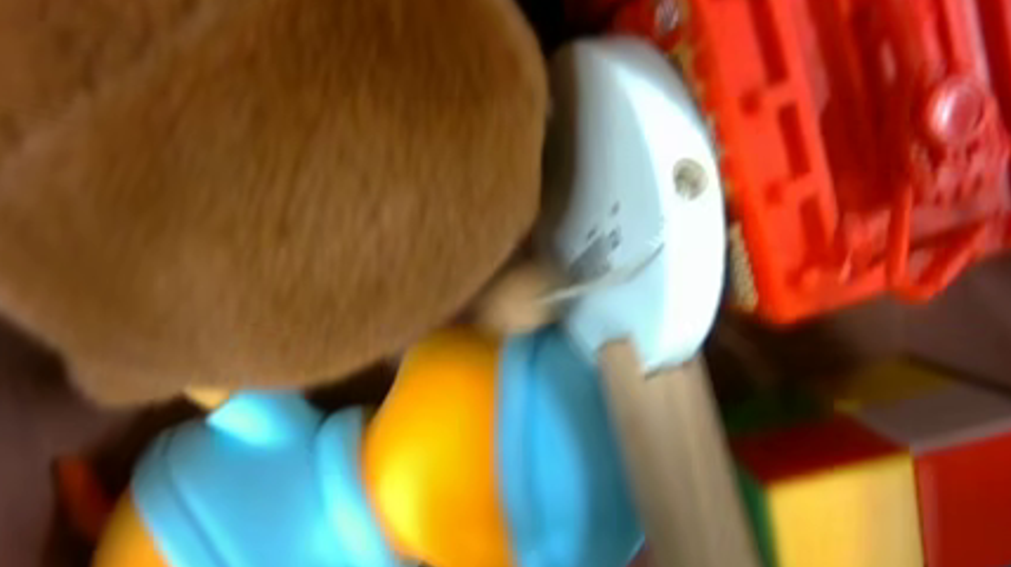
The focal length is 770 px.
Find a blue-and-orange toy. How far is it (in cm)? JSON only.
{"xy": [291, 504], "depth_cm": 12.7}
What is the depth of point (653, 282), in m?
0.10
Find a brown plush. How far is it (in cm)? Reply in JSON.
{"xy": [197, 138], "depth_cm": 7.2}
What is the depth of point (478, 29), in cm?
8.3
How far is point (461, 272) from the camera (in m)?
0.09
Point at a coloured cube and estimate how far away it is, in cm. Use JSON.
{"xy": [832, 476], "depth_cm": 11.9}
